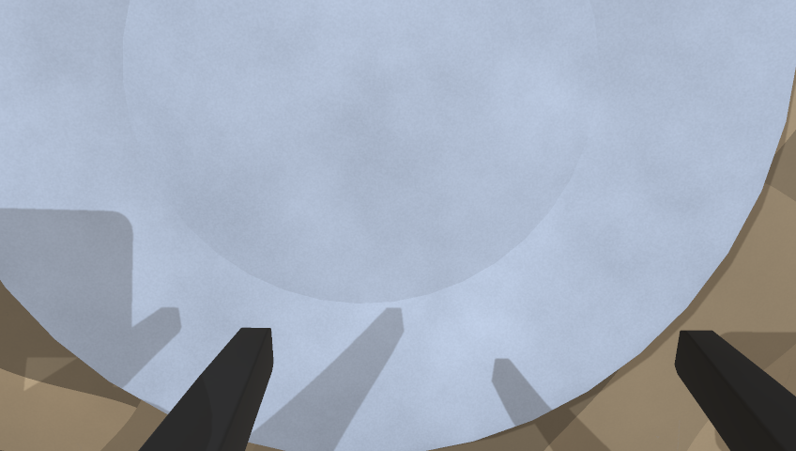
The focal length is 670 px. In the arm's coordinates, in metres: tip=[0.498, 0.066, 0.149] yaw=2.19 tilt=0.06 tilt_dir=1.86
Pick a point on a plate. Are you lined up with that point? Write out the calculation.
Plate: at (380, 194)
Where the gripper would land: (423, 168)
Offset right in the picture ≈ -0.015 m
Offset up in the picture ≈ -0.009 m
Picture right, in the arm's axes = (cos(yaw), sin(yaw)) = (cos(2.19), sin(2.19)) = (-0.580, 0.814)
Picture up, in the arm's axes = (-sin(yaw), cos(yaw)) = (-0.814, -0.580)
Move = offset right * picture right + offset up * picture up = -0.015 * (-0.580, 0.814) + (-0.009) * (-0.814, -0.580) = (0.016, -0.007) m
Target = tip + move = (0.498, 0.066) + (0.016, -0.007) = (0.514, 0.059) m
Distance to move = sqrt(0.016^2 + (-0.007)^2) = 0.017 m
Lined up (within 0.02 m)? 0.017 < 0.02, so yes
